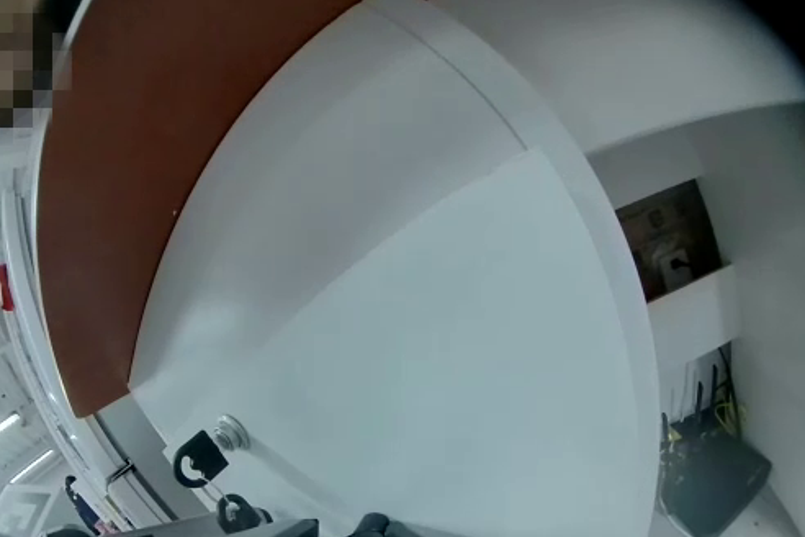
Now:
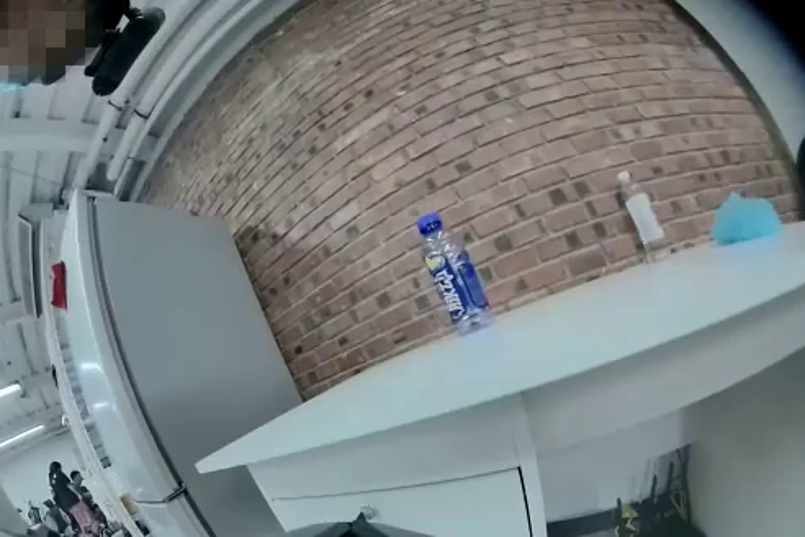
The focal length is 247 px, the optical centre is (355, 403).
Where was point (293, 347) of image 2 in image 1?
hidden
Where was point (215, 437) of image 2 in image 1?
hidden
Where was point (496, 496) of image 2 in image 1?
[514, 284]
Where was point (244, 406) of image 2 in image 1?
hidden
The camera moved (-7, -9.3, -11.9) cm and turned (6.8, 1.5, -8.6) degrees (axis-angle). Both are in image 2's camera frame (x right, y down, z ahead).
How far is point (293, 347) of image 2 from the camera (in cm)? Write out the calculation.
Match in image 1: hidden, so can't triangulate
Estimated depth ≈ 88.2 cm
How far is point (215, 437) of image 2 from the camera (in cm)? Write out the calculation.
Match in image 1: hidden, so can't triangulate
Estimated depth ≈ 55.3 cm
